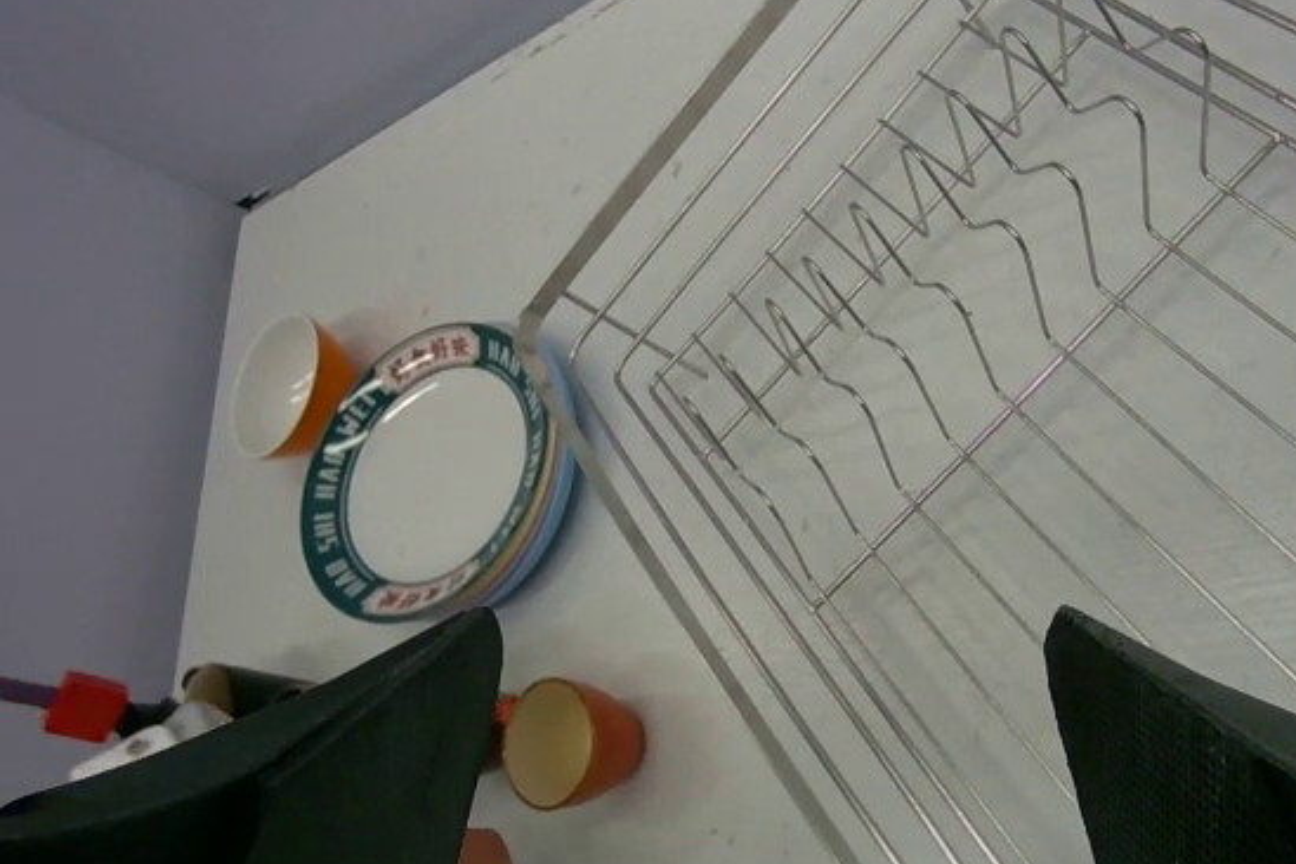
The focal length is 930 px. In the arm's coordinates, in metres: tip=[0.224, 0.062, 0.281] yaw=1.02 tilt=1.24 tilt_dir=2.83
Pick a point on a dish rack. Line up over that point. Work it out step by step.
Dish rack: at (1042, 310)
Going straight down, the gripper lands at: (1155, 696)
Offset right in the picture ≈ -0.029 m
Offset up in the picture ≈ 0.172 m
Picture right, in the arm's axes = (cos(yaw), sin(yaw)) = (cos(1.02), sin(1.02)) = (0.523, 0.852)
Picture up, in the arm's axes = (-sin(yaw), cos(yaw)) = (-0.852, 0.523)
Move = offset right × picture right + offset up × picture up = -0.029 × (0.523, 0.852) + 0.172 × (-0.852, 0.523) = (-0.162, 0.065) m
New position = tip + move = (0.224, 0.062) + (-0.162, 0.065) = (0.062, 0.127) m
Distance to move = √((-0.162)² + 0.065²) = 0.175 m
Lined up to begin with (within 0.02 m)? 0.175 ≥ 0.02, so no
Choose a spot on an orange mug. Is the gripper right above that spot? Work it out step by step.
Orange mug: at (574, 742)
Going straight down, the gripper lands at: (1155, 696)
Offset right in the picture ≈ -0.260 m
Offset up in the picture ≈ -0.015 m
Picture right, in the arm's axes = (cos(yaw), sin(yaw)) = (cos(1.02), sin(1.02)) = (0.523, 0.852)
Picture up, in the arm's axes = (-sin(yaw), cos(yaw)) = (-0.852, 0.523)
Move = offset right × picture right + offset up × picture up = -0.260 × (0.523, 0.852) + (-0.015) × (-0.852, 0.523) = (-0.123, -0.229) m
New position = tip + move = (0.224, 0.062) + (-0.123, -0.229) = (0.101, -0.167) m
Distance to move = √((-0.123)² + (-0.229)²) = 0.260 m
Lined up (within 0.02 m)? 0.260 ≥ 0.02, so no
